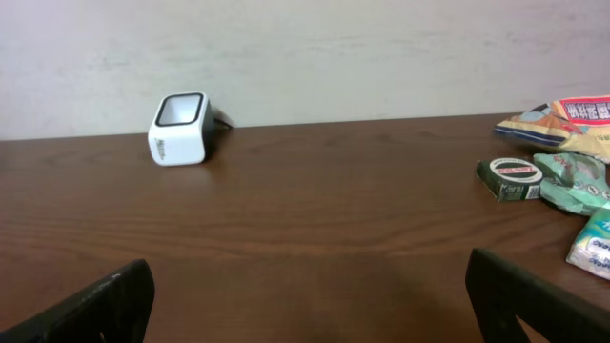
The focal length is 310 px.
What's the along-axis gap between the gripper tips and the small dark green box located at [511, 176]? Reply in plain English.
The small dark green box is 267 mm ahead.
What's the along-axis gap between the gripper tips and the teal packet located at [575, 189]? Reply in plain English.
The teal packet located at [575, 189] is 229 mm ahead.
Sideways distance, fingertips to the teal packet located at [575, 189]? Reply in plain English.
299 mm right.
Where's the small dark green box relative to the claw, left or right? Reply in plain English.
I'm going with right.
